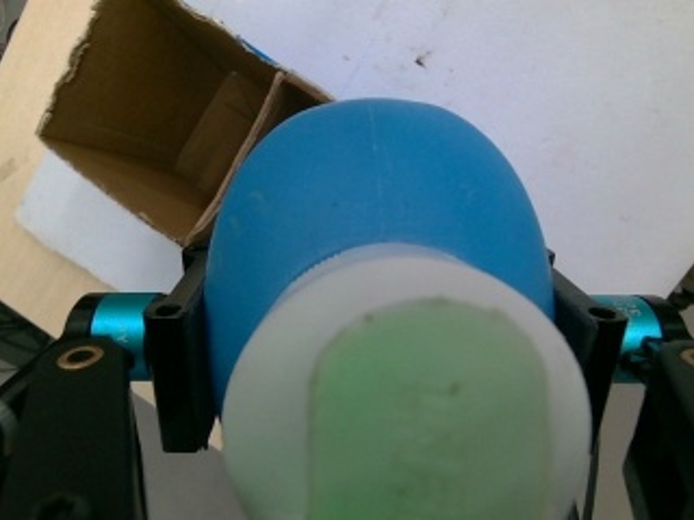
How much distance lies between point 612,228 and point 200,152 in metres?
0.33

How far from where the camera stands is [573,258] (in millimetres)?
373

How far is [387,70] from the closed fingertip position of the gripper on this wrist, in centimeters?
30.0

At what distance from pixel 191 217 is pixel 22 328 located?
1018 millimetres

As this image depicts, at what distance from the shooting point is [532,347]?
0.06m

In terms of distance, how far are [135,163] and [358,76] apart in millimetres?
182

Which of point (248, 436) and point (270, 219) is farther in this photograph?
point (270, 219)

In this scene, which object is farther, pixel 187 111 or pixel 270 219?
pixel 187 111

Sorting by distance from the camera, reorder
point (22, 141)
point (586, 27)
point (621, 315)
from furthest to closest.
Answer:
point (22, 141)
point (586, 27)
point (621, 315)

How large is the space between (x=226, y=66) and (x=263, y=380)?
357 mm

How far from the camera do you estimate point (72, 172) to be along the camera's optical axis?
0.40 meters

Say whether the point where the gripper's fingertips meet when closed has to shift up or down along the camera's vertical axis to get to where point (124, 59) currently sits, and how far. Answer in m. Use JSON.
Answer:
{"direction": "up", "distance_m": 0.120}

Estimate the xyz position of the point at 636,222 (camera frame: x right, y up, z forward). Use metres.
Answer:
(0.218, 0.029, 0.366)

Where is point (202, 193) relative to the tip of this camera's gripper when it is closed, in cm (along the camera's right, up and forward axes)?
(-12.1, 6.0, 26.2)

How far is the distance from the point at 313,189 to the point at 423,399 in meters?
0.04

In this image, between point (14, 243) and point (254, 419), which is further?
point (14, 243)

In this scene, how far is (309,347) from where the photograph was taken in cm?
5.8

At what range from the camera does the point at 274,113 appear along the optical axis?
0.23 meters

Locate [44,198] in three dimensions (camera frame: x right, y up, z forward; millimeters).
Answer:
(-273, 56, 406)

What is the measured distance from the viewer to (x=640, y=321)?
9.2 centimetres

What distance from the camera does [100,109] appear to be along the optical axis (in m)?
0.27

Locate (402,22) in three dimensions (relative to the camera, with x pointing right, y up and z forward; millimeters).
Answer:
(42, 184, 365)

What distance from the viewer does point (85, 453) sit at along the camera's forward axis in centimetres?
5.6

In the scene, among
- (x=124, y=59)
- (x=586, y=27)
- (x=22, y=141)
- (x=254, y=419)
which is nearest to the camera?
(x=254, y=419)

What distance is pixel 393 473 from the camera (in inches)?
2.24

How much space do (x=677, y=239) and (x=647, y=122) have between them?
0.297ft

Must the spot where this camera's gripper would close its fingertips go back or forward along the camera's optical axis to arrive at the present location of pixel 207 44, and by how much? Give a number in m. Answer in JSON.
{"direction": "forward", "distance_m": 0.178}
